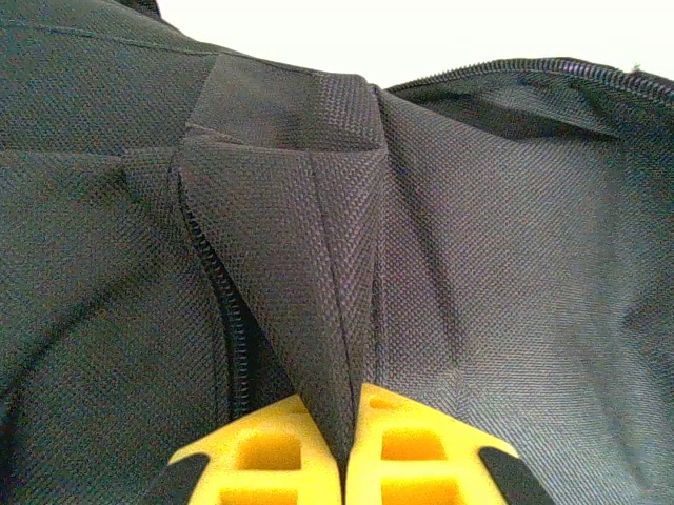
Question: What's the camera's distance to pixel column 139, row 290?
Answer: 0.109m

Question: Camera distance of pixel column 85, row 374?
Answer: 0.102m

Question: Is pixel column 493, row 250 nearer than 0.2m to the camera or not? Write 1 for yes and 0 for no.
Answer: 1

